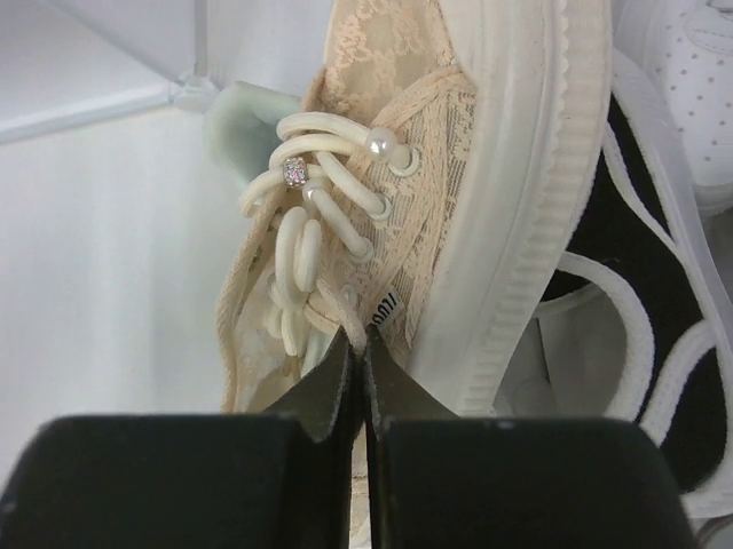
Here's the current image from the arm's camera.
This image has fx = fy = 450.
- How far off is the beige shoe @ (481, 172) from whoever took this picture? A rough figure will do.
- Depth: 12 centimeters.
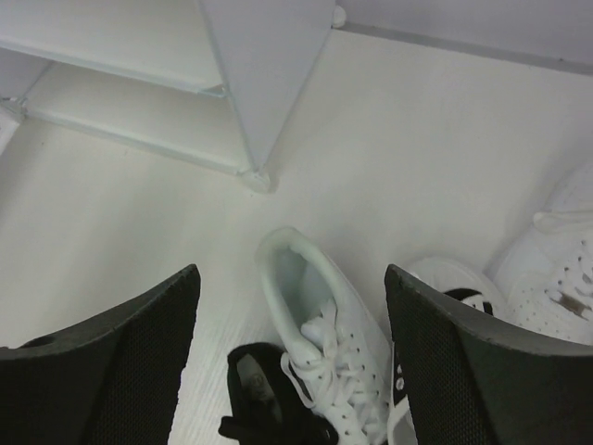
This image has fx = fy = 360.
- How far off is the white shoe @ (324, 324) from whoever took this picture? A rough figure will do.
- Depth: 28 centimeters.
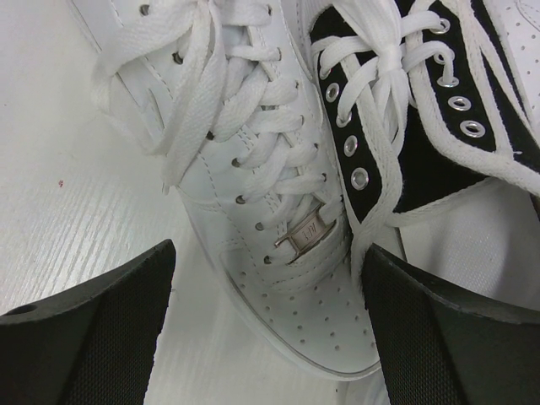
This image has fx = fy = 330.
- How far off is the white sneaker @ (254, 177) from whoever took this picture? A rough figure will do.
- Depth: 12 centimeters.
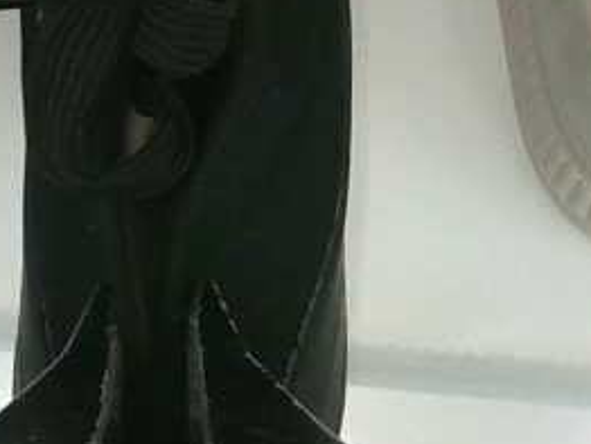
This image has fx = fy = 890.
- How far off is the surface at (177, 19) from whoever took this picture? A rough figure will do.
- Depth: 15 centimeters.
